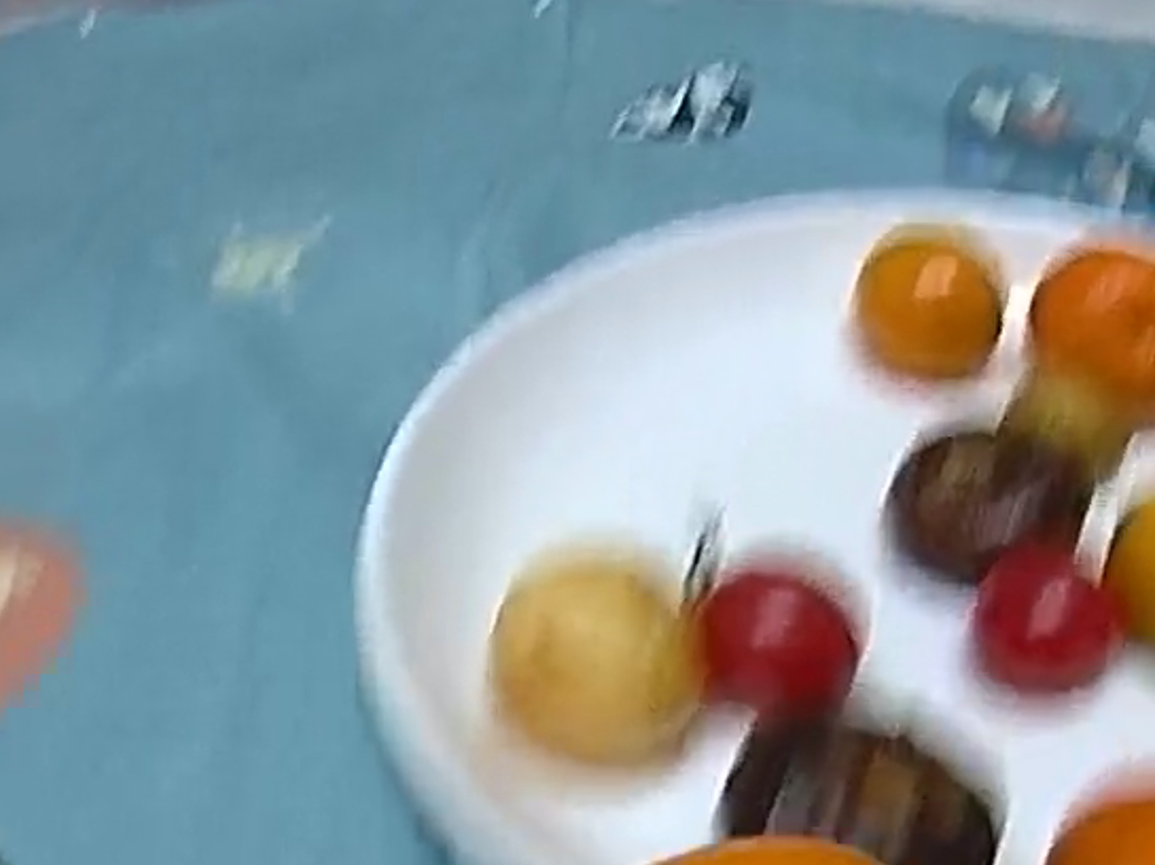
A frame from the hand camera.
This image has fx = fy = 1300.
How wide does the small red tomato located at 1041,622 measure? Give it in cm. 2.9 cm
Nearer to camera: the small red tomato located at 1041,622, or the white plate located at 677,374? the small red tomato
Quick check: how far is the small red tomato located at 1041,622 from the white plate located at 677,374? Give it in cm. 12.2 cm
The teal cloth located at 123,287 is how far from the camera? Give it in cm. 35.1 cm
